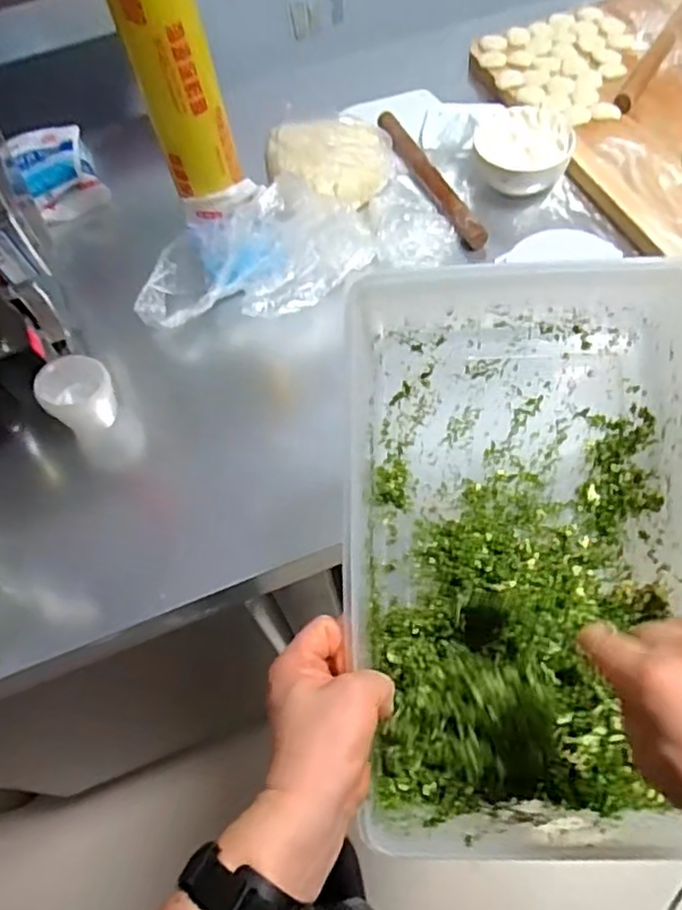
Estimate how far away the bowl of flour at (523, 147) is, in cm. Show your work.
Edges: (471, 151), (574, 151)
True span ≈ 13.1 cm
Span in the image = 574 - 471 = 103 px
Focal length ≈ 670 px
Distance from the camera = focal length * true span / span in the image = 670 * 13.1 / 103 = 85.2 cm
